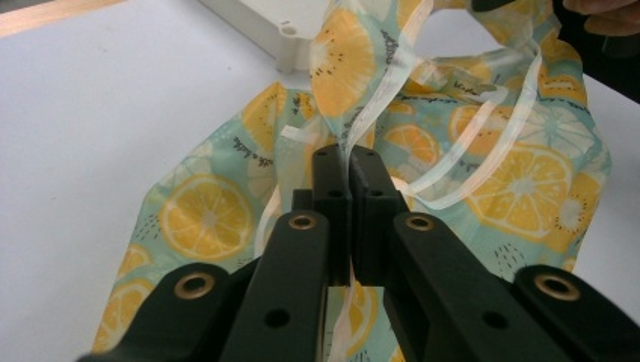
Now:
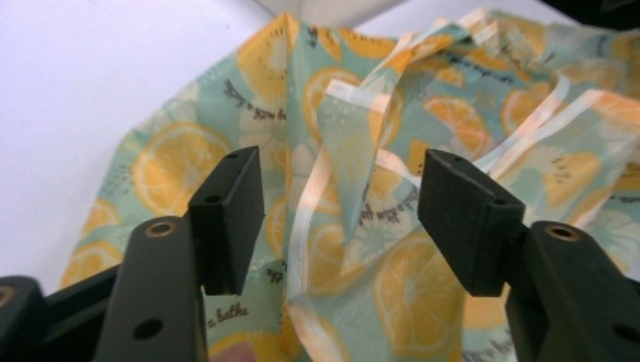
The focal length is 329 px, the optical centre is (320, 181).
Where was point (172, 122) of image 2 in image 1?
[191, 175]
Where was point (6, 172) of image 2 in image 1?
[50, 223]
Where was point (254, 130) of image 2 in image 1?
[259, 175]
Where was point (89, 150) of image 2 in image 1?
[117, 199]
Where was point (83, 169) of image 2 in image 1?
[114, 217]
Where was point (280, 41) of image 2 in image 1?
[274, 104]
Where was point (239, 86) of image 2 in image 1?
[245, 141]
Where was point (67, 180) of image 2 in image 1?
[100, 227]
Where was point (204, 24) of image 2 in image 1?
[208, 80]
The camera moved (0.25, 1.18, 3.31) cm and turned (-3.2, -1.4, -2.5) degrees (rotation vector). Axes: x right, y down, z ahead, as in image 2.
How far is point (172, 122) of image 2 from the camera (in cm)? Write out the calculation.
Match in image 1: (191, 175)
Lens distortion: small
Without the rotation = (191, 175) rotated by (3.2, 1.4, 2.5) degrees = (201, 151)
Parallax in x = 201 - 172 = 29 px
Pixels from centre = 201 - 320 = -119 px
Depth = (focal length · move right - pixels from centre · move ahead) / parallax = (329 · 0.25 - (-119) · 3.31) / 29 = (82.25 - (-393.89)) / 29 = 476.14 / 29 = 16.4 cm
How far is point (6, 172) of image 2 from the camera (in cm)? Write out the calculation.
Match in image 1: (50, 223)
Lens distortion: small
Without the rotation = (50, 223) rotated by (3.2, 1.4, 2.5) degrees = (63, 192)
Parallax in x = 63 - 6 = 57 px
Pixels from centre = 63 - 320 = -257 px
Depth = (focal length · move right - pixels from centre · move ahead) / parallax = (329 · 0.25 - (-257) · 3.31) / 57 = (82.25 - (-850.67)) / 57 = 932.92 / 57 = 16.4 cm
